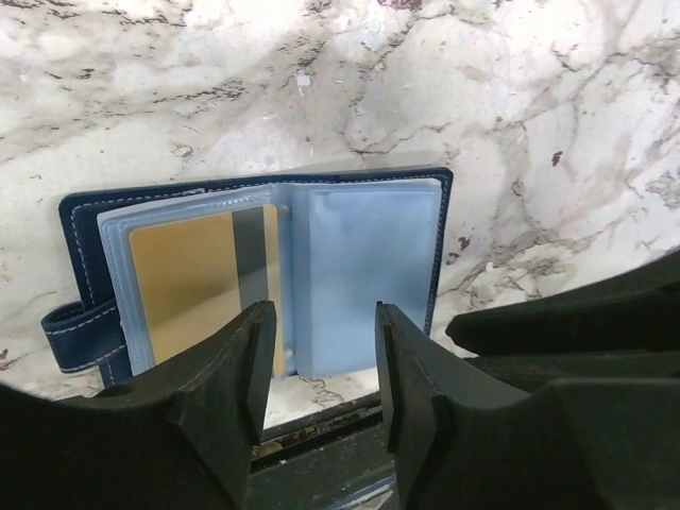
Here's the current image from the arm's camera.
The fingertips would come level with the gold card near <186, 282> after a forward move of 11 millimetres.
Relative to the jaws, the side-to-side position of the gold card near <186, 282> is 51 millimetres to the left.
